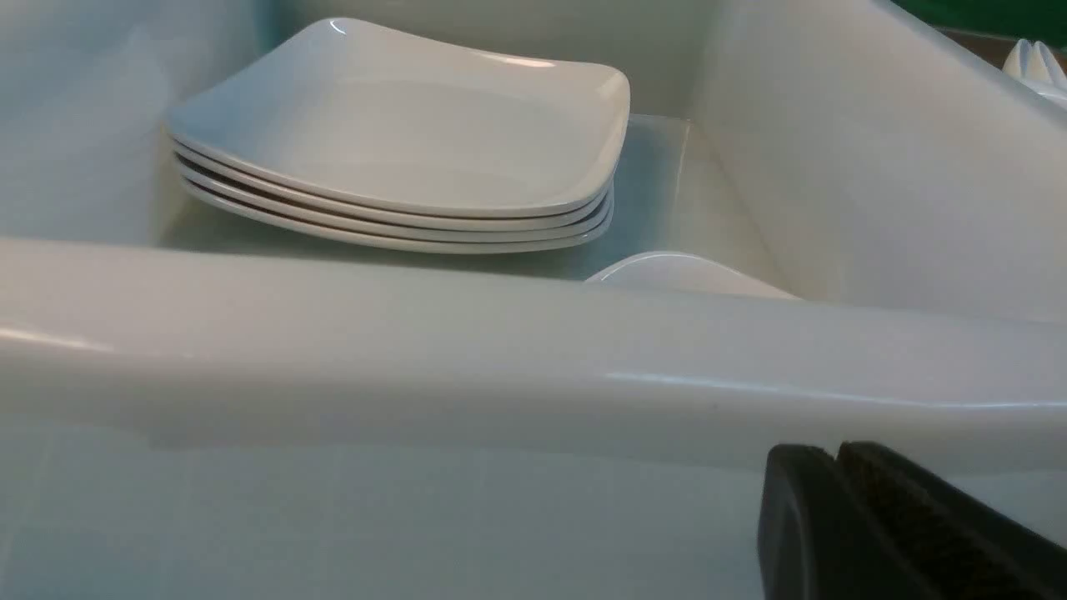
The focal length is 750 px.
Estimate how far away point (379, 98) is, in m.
0.479
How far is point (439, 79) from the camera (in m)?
0.513
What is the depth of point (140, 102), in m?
0.381
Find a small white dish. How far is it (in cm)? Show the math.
Location: (387, 119)
Edges: (217, 86), (617, 160)
Apparent size = sqrt((617 - 217)**2 + (160 - 86)**2) = 407 px
True size ~ 23.2 cm
Distance = focal length * true size / apparent size = 750 * 23.2 / 407 = 42.8 cm
